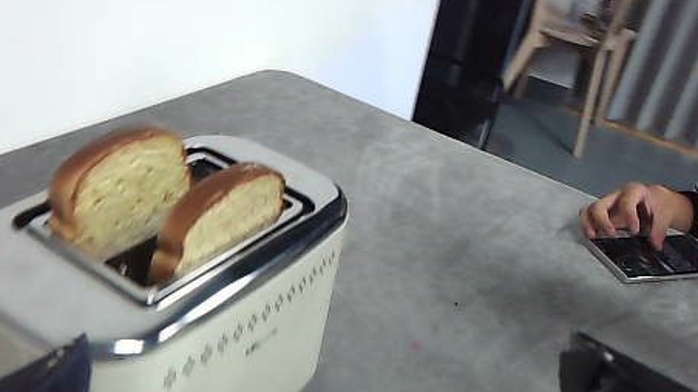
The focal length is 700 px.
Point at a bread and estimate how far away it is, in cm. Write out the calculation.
Position in the image: (113, 192)
Edges: (49, 225), (185, 157)
Apparent span = sqrt((185 - 49)**2 + (225 - 157)**2) = 152 px
True span ~ 10.1 cm
Depth = focal length * true span / apparent span = 700 * 10.1 / 152 = 46.5 cm
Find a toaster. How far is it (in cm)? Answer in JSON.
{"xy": [199, 355], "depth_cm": 39.9}
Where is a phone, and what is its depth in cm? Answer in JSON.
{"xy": [629, 255], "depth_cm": 85.0}
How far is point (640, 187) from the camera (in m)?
0.88
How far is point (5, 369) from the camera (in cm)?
38.8
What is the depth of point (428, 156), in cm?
101.1
